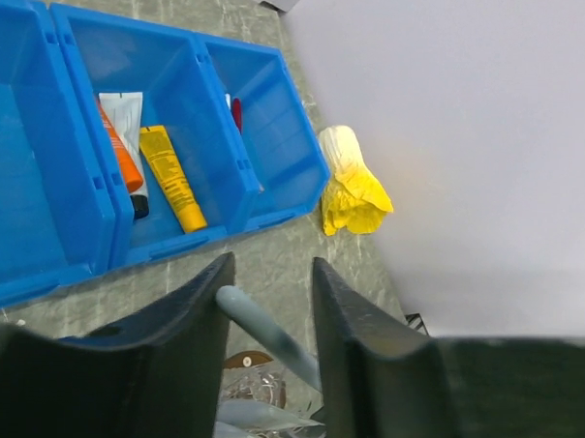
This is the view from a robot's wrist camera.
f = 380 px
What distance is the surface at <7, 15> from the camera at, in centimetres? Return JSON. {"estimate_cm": 30.9}
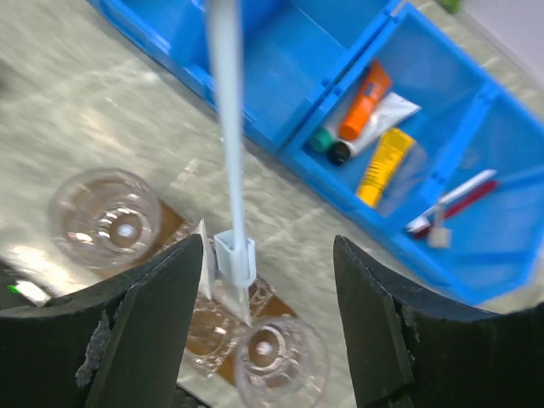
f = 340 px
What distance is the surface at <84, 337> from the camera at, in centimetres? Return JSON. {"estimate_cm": 6.1}
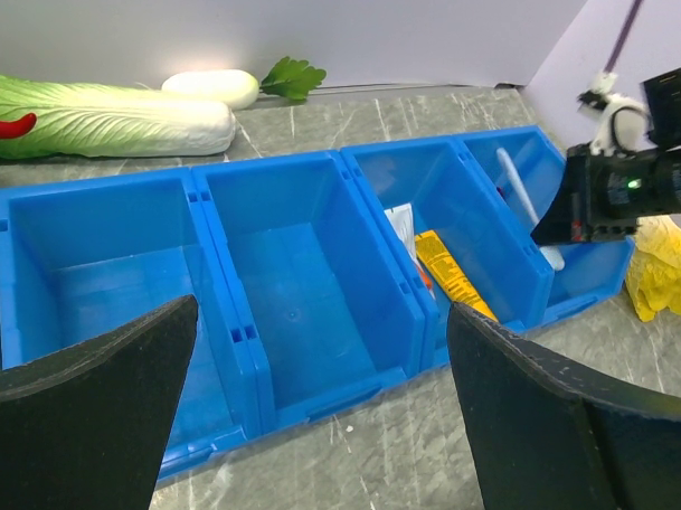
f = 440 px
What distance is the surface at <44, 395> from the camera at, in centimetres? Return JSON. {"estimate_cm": 7.3}
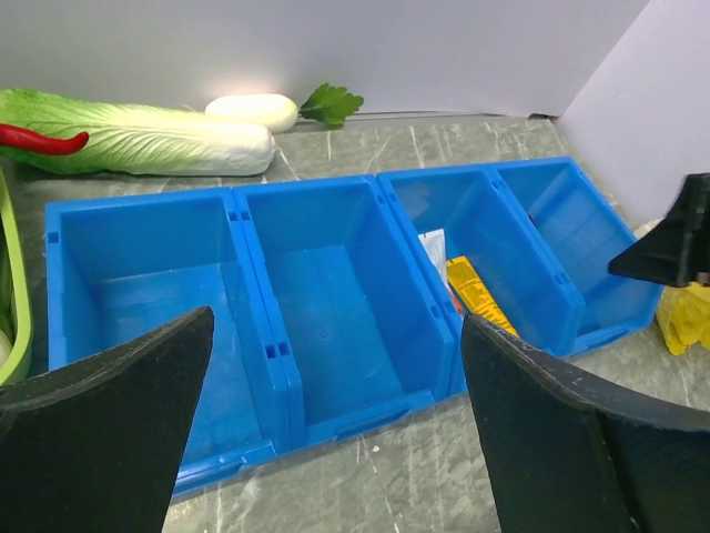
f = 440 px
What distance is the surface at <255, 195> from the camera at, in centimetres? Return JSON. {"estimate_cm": 41.9}
